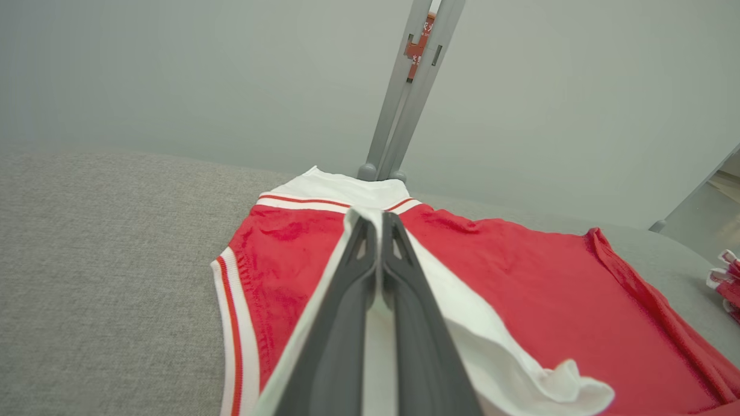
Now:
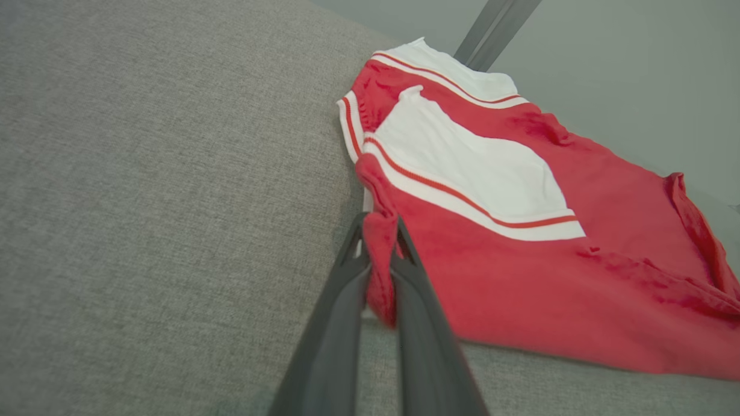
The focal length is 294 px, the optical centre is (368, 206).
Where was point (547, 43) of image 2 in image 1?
[441, 134]
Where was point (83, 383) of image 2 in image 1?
out of view
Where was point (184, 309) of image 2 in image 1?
out of view
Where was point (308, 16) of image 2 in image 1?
[179, 183]
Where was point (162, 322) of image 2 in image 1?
out of view
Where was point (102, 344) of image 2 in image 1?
out of view
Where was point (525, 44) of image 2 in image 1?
[423, 138]
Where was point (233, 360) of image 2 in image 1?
out of view
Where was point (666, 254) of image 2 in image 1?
[606, 332]
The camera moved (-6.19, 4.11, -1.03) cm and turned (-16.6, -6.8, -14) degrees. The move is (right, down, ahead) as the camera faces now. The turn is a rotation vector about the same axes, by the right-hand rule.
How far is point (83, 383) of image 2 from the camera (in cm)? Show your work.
In image 1: out of view, so can't triangulate
Depth by eye ≈ 9.4 cm
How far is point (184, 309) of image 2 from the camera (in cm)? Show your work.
In image 1: out of view, so can't triangulate
Depth by eye ≈ 11.4 cm
